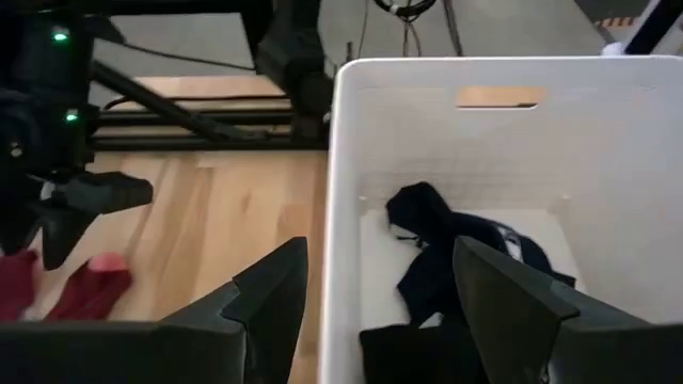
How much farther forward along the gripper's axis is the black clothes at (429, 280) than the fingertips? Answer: The axial distance from the jaws to the black clothes at (429, 280) is 21.3 cm.
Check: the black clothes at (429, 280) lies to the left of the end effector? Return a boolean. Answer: false
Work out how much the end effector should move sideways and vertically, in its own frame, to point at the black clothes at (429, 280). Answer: Aligning the claw with the black clothes at (429, 280) in the gripper frame takes 7.6 cm to the right and 15.7 cm down.
